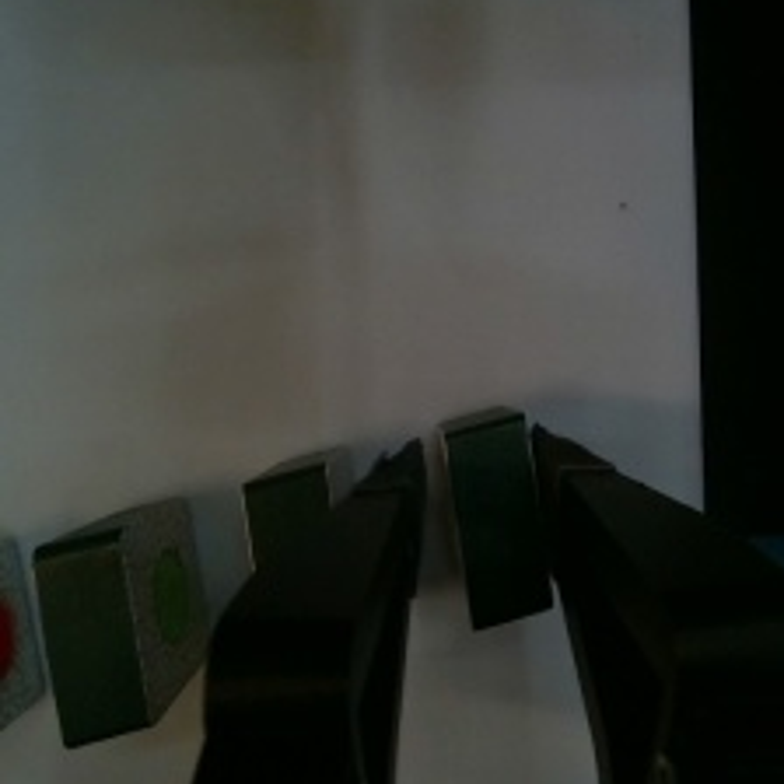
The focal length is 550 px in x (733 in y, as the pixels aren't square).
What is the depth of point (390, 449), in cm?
16.5
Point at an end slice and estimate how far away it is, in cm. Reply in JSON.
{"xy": [488, 547], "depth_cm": 12.5}
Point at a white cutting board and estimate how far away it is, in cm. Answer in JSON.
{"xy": [351, 162], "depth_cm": 16.3}
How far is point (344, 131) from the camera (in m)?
0.163
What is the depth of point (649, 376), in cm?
16.7
